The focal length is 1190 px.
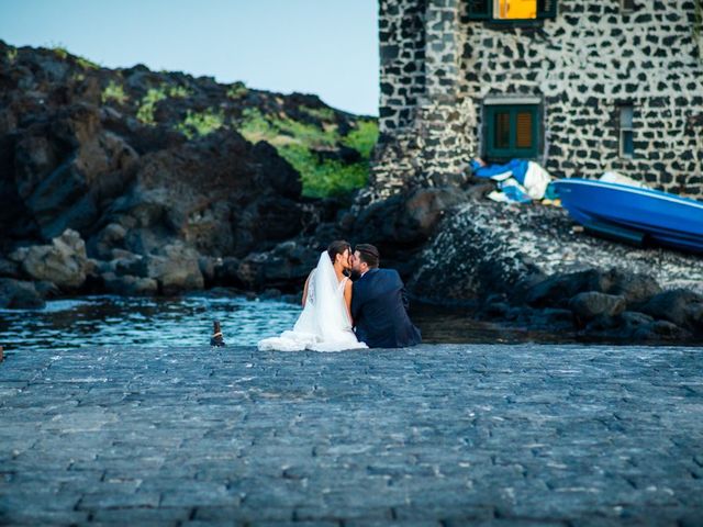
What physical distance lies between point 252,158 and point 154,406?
28.7 meters

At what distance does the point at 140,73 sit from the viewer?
169 ft

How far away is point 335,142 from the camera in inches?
1725

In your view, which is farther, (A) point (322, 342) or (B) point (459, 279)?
(B) point (459, 279)

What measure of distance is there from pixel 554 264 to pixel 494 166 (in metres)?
5.56

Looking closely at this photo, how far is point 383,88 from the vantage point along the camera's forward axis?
95.5 ft

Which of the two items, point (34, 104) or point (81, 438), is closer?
point (81, 438)

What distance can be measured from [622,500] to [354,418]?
7.59ft

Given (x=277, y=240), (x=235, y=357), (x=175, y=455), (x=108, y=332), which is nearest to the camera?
(x=175, y=455)

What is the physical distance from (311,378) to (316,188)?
1062 inches

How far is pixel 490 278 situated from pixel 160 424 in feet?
59.0

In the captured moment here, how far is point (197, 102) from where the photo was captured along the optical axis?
47781 millimetres

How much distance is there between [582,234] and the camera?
85.0 feet

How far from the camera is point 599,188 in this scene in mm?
25109

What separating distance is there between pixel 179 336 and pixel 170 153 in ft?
45.2

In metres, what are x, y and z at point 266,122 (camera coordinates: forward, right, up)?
(45.88, -3.28, 5.44)

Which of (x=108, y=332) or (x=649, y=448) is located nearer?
(x=649, y=448)

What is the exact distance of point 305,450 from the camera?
21.9 feet

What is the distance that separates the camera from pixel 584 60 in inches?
1142

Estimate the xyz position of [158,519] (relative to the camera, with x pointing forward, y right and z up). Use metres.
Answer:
(5.36, -0.87, -1.15)

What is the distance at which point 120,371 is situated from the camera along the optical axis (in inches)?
385

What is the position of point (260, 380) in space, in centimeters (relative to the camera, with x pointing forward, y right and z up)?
(923, -70, -91)

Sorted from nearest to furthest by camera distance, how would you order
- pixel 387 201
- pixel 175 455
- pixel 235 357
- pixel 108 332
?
1. pixel 175 455
2. pixel 235 357
3. pixel 108 332
4. pixel 387 201
